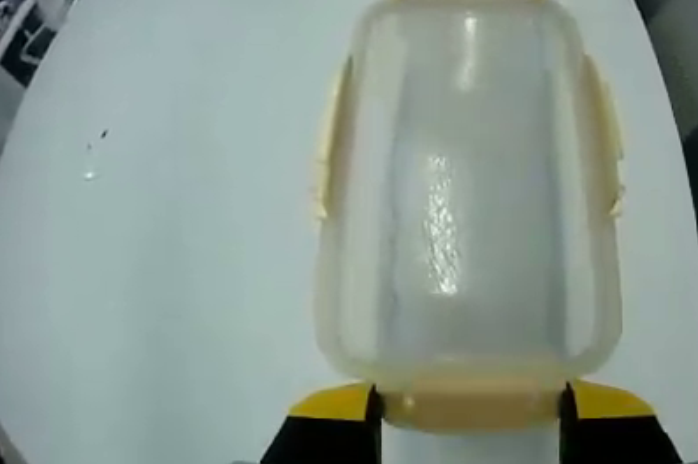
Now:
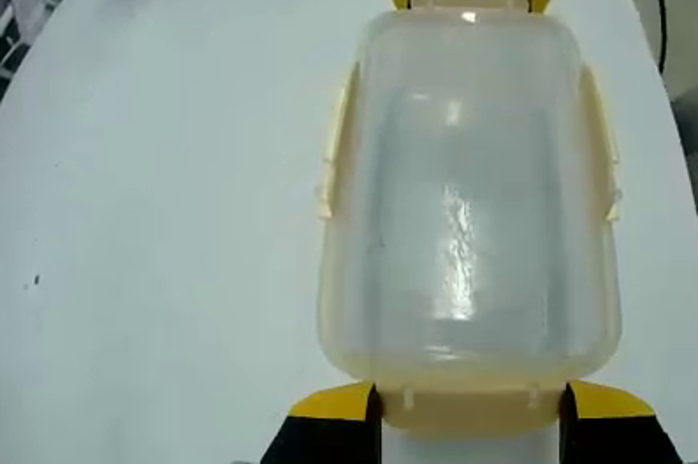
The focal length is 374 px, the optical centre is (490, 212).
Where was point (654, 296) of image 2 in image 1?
[619, 74]
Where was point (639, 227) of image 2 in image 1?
[603, 37]
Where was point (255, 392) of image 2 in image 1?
[314, 140]
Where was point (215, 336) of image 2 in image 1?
[286, 111]
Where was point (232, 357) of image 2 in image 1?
[299, 120]
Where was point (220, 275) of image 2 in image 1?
[297, 72]
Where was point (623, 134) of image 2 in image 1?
out of view
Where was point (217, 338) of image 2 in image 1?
[287, 111]
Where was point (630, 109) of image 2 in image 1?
out of view
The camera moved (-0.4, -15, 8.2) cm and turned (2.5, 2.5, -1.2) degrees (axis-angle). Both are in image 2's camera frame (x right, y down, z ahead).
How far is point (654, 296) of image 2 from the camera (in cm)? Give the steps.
Same point in image 1: (619, 74)
Lens distortion: too large to triangulate
Estimated depth ≈ 20.8 cm
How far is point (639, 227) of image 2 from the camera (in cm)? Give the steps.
Same point in image 1: (603, 37)
Lens distortion: too large to triangulate
Estimated depth ≈ 22.4 cm
